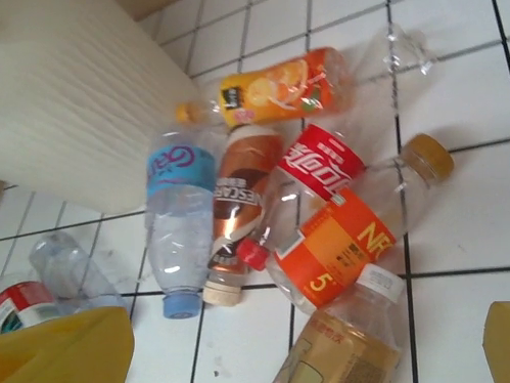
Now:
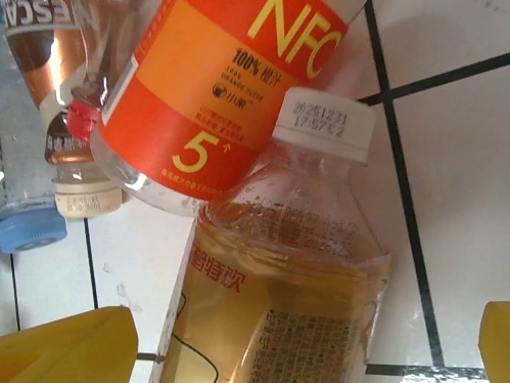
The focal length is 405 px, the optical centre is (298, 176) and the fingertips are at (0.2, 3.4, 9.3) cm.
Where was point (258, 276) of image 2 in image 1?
[350, 338]
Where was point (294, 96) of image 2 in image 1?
[370, 267]
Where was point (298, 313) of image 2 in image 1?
[363, 359]
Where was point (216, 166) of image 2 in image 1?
[327, 290]
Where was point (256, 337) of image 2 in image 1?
[344, 365]
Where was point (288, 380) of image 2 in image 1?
out of view
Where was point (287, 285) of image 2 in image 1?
[362, 344]
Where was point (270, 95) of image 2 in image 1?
[358, 264]
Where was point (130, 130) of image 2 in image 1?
[293, 264]
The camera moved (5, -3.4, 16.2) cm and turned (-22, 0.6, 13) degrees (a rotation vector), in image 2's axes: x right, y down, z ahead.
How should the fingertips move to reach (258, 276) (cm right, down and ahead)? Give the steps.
Same point in image 1: (350, 338)
Lens distortion: small
Without the rotation = (350, 338) rotated by (22, -0.6, -13) degrees = (358, 162)
Parallax in y = 162 - 276 = -114 px
Pixels from centre = 162 - 176 = -14 px
Depth = (focal length * move down - pixels from centre * move ahead) / parallax = (405 * (-3.4) - (-14) * 16.2) / (-114) = (-1377 - (-226.8)) / (-114) = -1150.2 / (-114) = 10.1 cm
Right of the camera = (x - centre x) * depth / focal length = (258 - 298) * 10.1 / 405 = -1.0 cm
Down from the camera = (y - centre y) * depth / focal length = (276 - 176) * 10.1 / 405 = 2.5 cm
Offset = (right, down, depth) - fingertips = (-1.0, 2.5, 10.1) - (0.2, 3.4, 9.3) = (-1.2, -0.9, 0.8) cm
Would closing now pinch that exact spot? maybe
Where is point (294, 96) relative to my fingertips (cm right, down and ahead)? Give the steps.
Same point in image 1: (370, 267)
Lens distortion: small
Without the rotation = (370, 267) rotated by (22, -0.6, -13) degrees = (366, 93)
Parallax in x = 366 - 294 = 72 px
Pixels from centre = 366 - 298 = 68 px
Depth = (focal length * move right - pixels from centre * move ahead) / parallax = (405 * 5 - 68 * 16.2) / 72 = (2025 - 1101.6) / 72 = 923.4 / 72 = 12.8 cm
Right of the camera = (x - centre x) * depth / focal length = (294 - 298) * 12.8 / 405 = -0.1 cm
Down from the camera = (y - centre y) * depth / focal length = (96 - 176) * 12.8 / 405 = -2.5 cm
Offset = (right, down, depth) - fingertips = (-0.1, -2.5, 12.8) - (0.2, 3.4, 9.3) = (-0.3, -5.9, 3.5) cm
Would closing now pinch that exact spot? no
